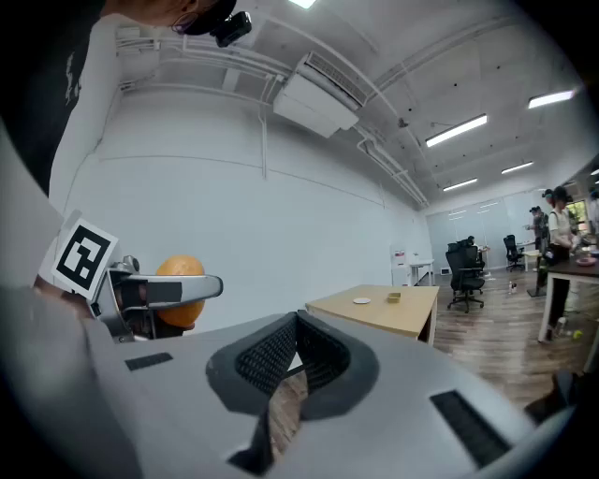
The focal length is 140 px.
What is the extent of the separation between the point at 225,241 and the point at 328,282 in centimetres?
108.0

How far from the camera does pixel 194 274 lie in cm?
14.6

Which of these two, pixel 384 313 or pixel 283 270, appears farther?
pixel 283 270

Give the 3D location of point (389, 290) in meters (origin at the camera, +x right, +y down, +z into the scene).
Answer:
(0.943, 0.522, 1.282)

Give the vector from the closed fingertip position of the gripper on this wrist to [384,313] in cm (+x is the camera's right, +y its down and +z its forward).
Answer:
(56.0, 42.6, 67.3)

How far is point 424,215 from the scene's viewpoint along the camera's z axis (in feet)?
14.044

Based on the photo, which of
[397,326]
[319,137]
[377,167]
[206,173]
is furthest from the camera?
[377,167]

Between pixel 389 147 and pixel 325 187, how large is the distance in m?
2.334

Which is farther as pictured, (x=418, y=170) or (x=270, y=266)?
(x=418, y=170)

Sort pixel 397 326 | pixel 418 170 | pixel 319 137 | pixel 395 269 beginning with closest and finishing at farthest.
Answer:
pixel 397 326 < pixel 319 137 < pixel 395 269 < pixel 418 170

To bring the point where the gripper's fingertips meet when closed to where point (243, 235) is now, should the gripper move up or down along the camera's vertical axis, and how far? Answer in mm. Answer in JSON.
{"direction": "up", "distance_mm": 94}

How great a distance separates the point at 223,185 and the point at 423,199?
5.274 m

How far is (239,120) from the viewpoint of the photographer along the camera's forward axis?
115.5 centimetres

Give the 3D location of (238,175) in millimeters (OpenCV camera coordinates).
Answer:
(-528, -563, 1101)

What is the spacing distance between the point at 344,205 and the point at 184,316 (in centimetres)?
195.6

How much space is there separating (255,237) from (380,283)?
2082 millimetres

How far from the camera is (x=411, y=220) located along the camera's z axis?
3750mm

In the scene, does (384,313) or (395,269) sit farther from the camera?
(395,269)

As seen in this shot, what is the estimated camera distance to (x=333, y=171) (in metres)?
1.836

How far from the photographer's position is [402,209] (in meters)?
3.369

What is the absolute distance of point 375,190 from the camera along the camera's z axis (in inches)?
99.03

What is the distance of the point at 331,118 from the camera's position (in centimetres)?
132.0

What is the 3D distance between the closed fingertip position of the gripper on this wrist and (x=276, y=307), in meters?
1.145

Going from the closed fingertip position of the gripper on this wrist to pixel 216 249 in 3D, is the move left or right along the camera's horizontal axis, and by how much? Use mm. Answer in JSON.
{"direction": "left", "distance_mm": 591}

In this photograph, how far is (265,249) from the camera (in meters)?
1.146

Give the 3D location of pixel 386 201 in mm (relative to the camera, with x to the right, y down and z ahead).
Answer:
(1878, -844, 2722)

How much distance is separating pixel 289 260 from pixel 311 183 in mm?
913
